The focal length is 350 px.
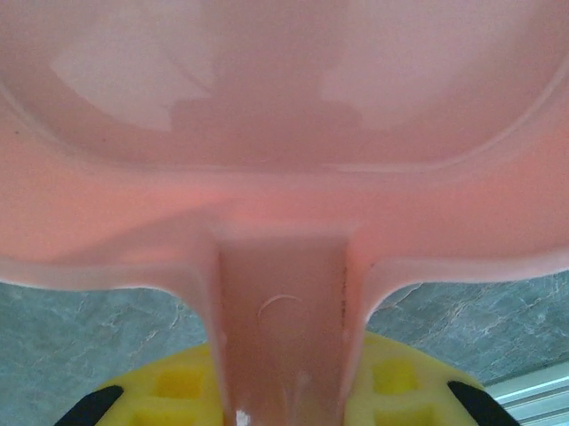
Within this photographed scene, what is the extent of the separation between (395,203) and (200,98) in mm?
45

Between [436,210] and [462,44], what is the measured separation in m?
0.034

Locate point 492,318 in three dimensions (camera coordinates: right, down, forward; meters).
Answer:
(0.131, 0.064, 0.213)

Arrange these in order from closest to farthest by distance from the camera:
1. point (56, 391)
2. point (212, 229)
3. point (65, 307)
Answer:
point (212, 229) < point (65, 307) < point (56, 391)

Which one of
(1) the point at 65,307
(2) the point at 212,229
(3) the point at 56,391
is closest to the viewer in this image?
(2) the point at 212,229

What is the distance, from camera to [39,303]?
22.1 centimetres

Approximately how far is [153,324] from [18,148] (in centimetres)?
18.1

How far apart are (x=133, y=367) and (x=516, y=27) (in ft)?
0.941

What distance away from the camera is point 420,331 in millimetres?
222

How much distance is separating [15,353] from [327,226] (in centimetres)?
29.6

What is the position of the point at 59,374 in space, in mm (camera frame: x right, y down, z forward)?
(-170, 124, 266)

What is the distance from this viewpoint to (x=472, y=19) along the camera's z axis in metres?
0.068

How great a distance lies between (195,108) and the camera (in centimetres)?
7.4

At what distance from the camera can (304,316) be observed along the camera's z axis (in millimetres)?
63

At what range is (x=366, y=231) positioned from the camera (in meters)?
0.060

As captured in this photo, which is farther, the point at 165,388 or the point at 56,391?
the point at 56,391

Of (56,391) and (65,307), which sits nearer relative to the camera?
(65,307)

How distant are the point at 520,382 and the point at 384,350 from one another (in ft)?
0.818

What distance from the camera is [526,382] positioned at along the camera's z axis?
0.814 feet

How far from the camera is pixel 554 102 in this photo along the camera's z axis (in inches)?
2.75

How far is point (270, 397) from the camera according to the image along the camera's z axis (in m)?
0.070

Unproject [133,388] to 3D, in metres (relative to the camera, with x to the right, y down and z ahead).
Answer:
(-0.028, 0.033, 0.065)
